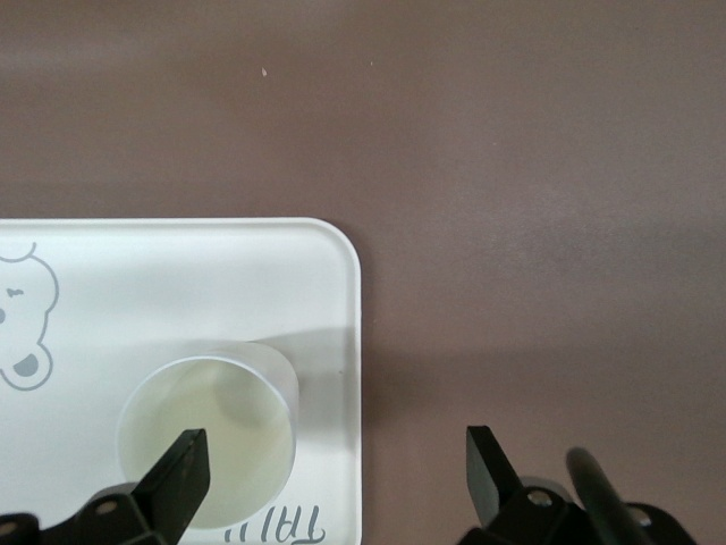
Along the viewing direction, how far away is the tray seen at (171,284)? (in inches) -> The camera is 10.5 in from the tray seen at (171,284).
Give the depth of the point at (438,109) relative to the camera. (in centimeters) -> Depth: 26.7 cm.
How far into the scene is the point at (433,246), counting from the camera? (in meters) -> 0.269 m, roughly.
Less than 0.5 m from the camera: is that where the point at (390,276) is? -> yes
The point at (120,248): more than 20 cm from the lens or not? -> yes
